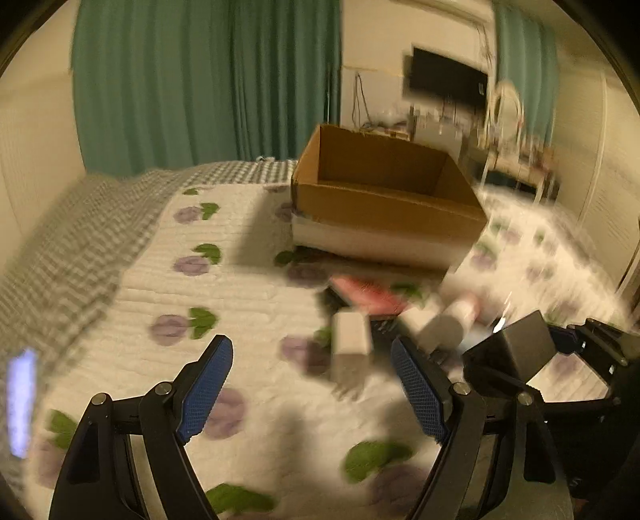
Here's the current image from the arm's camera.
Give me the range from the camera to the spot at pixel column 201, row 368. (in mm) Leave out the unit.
86

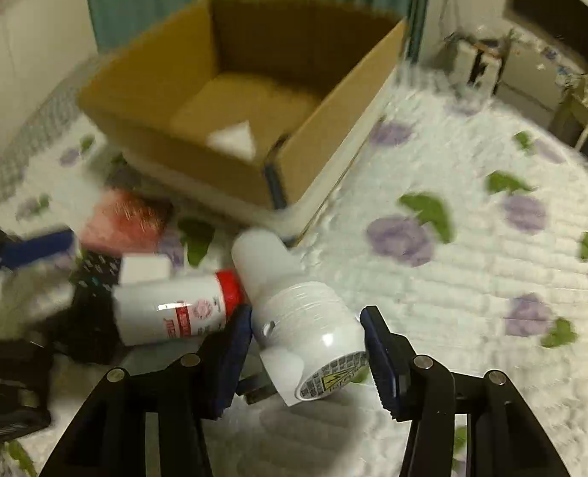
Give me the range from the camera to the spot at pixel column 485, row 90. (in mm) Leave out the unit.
1007

